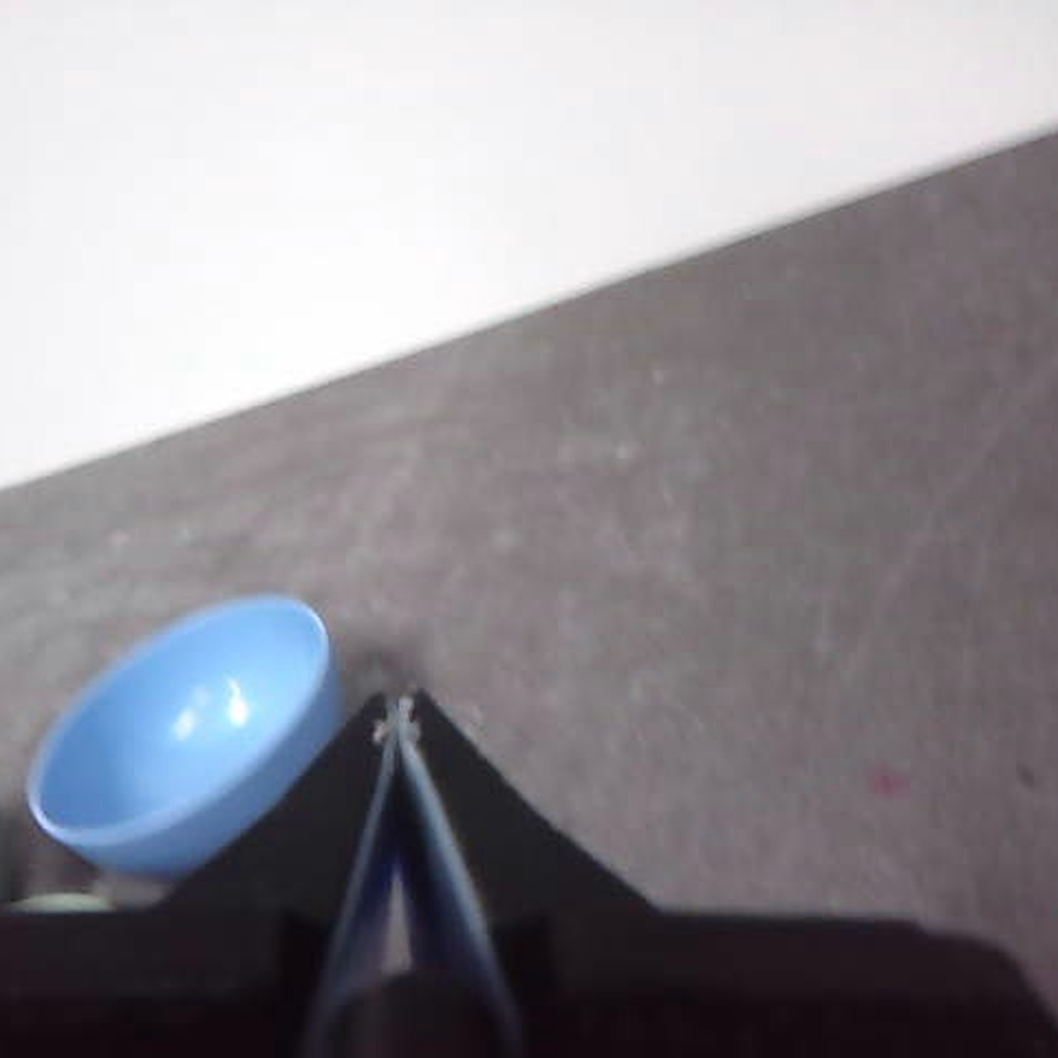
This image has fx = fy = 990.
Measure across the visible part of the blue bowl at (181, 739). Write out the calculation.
True span: about 12.6 cm
Opposite edges: (65, 843), (324, 624)
Span in pixels = sqrt((324 - 65)^2 + (843 - 624)^2) = 339 px
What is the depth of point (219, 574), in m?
0.626
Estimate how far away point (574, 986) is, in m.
0.054
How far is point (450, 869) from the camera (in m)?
0.088
